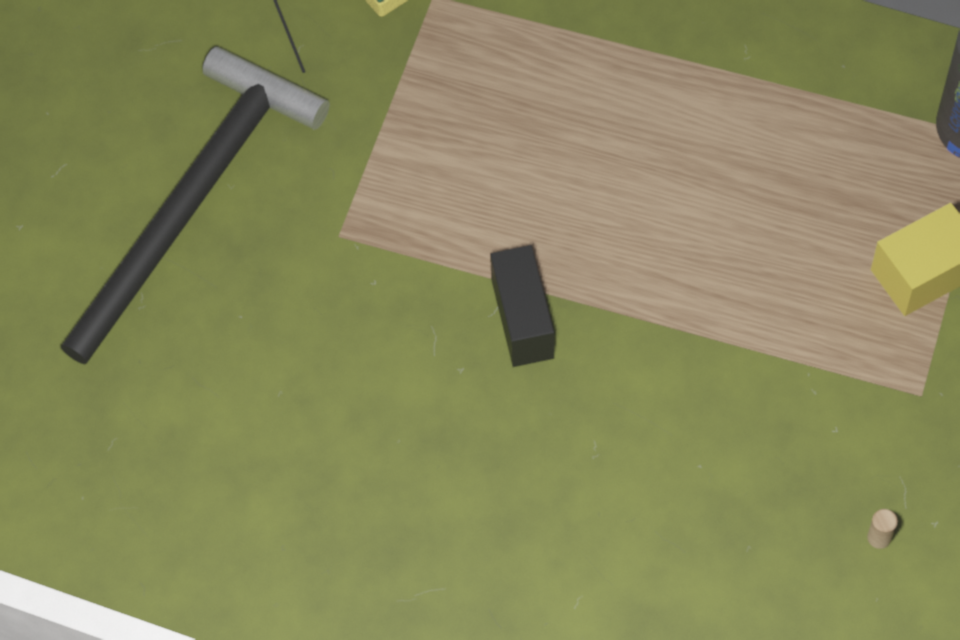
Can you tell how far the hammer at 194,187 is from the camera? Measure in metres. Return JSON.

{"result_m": 2.01}

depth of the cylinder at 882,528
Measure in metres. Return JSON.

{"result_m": 1.85}

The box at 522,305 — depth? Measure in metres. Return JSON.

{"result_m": 1.93}

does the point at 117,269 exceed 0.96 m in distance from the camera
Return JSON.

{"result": true}

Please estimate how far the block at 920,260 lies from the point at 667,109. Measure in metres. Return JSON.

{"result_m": 0.26}

